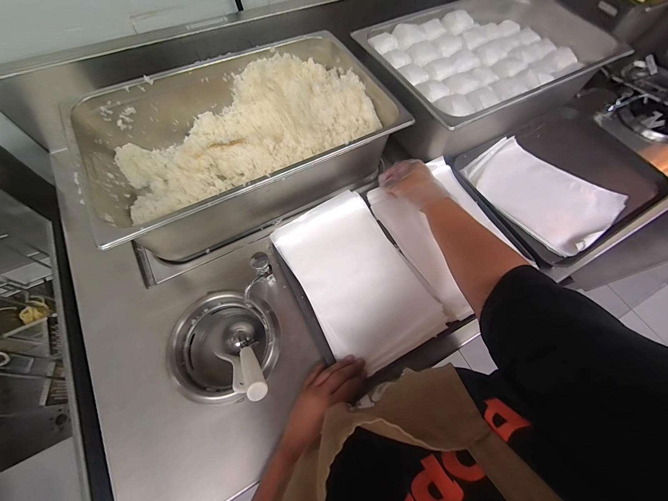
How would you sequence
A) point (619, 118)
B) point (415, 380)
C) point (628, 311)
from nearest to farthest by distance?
1. point (415, 380)
2. point (619, 118)
3. point (628, 311)

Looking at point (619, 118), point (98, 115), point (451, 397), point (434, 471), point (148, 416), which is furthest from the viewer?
point (619, 118)

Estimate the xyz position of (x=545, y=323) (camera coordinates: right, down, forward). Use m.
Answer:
(0.224, 0.078, 0.299)

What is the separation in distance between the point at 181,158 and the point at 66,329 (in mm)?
369

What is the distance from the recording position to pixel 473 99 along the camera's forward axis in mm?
515

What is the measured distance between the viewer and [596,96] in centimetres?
74.5

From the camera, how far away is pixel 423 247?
0.514 metres

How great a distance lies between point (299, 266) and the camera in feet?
1.616

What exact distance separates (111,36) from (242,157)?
0.367 metres

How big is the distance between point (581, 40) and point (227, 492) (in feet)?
3.709

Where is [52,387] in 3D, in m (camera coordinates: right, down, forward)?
(-0.549, 0.266, 0.551)

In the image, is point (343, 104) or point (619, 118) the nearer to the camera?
point (343, 104)

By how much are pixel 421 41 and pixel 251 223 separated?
522mm

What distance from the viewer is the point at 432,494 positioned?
211 mm

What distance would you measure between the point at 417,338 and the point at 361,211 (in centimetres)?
24.2

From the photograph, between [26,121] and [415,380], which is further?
[26,121]

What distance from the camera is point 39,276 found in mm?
642

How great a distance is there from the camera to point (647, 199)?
0.597 meters

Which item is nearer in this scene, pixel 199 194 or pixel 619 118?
pixel 199 194

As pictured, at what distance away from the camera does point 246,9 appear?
2.097ft

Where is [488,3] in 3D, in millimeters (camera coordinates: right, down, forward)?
(402, -644, 737)

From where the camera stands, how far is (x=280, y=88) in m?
0.578

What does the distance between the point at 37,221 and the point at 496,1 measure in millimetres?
1175
